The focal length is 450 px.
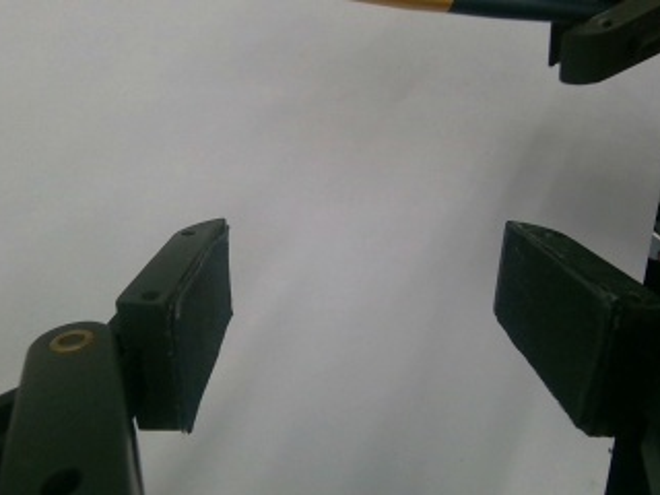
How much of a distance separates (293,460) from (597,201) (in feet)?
0.775

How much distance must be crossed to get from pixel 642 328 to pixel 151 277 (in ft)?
0.265

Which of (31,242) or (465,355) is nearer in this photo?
(31,242)

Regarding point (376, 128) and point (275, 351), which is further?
point (376, 128)

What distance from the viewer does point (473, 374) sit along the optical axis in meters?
0.204

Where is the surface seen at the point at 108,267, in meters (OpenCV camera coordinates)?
(-0.084, 0.007, 0.167)

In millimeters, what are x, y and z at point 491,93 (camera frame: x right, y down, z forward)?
(102, -97, 284)

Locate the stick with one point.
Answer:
(491, 7)

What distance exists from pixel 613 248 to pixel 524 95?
11.1 cm

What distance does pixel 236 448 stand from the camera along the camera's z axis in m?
0.159

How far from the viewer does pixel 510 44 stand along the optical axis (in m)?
0.309

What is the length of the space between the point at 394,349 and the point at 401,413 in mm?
26

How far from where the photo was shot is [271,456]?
6.36 inches

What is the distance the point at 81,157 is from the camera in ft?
0.591

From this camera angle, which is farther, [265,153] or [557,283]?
[265,153]

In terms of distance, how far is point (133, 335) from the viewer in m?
0.071

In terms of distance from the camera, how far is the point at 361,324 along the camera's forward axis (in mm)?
194

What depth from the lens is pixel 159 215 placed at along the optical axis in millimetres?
182
